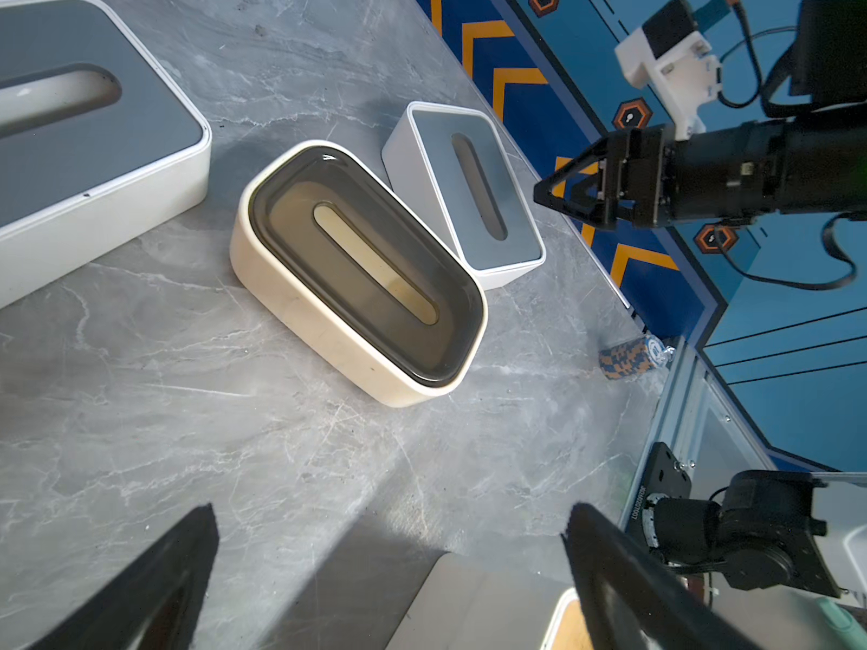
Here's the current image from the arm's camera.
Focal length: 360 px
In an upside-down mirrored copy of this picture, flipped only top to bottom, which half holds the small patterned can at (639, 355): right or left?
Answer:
right
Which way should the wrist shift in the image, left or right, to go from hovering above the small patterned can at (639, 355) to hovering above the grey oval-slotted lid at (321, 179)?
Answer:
left
